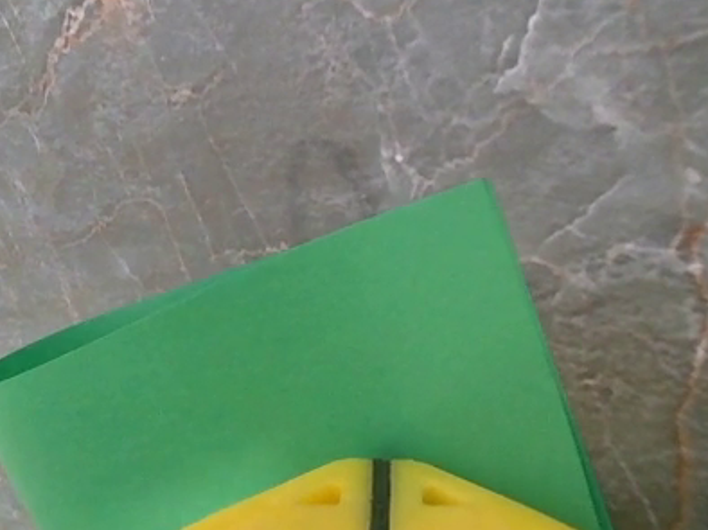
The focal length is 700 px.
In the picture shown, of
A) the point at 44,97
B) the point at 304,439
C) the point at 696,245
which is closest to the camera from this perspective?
the point at 696,245

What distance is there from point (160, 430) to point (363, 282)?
36mm

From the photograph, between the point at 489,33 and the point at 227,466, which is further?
the point at 227,466

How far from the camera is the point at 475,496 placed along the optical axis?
0.08 metres

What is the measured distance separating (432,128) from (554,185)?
0.050 feet

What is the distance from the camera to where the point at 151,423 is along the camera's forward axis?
0.10 metres

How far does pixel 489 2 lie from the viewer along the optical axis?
6.9 centimetres

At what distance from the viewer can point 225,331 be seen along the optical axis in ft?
0.29

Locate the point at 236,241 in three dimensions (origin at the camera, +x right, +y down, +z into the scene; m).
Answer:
(-0.017, -0.003, 0.101)

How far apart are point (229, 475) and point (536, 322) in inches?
1.80

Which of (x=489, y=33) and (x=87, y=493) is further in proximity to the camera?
(x=87, y=493)

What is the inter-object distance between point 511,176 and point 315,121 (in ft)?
0.09

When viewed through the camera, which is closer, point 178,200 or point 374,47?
point 374,47

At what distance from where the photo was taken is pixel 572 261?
0.236 ft

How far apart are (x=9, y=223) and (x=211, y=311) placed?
69 mm

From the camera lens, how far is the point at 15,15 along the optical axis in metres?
0.12

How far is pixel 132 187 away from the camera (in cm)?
11.1

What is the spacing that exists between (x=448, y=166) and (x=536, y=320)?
0.064 ft

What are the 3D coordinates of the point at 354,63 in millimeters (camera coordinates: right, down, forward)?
(0, -23, 81)

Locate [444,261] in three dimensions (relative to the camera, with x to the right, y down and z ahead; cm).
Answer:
(1.0, 0.0, 7.7)

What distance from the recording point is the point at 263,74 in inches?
3.52

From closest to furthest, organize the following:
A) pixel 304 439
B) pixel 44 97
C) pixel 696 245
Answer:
pixel 696 245, pixel 304 439, pixel 44 97

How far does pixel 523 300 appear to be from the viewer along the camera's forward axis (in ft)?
0.25
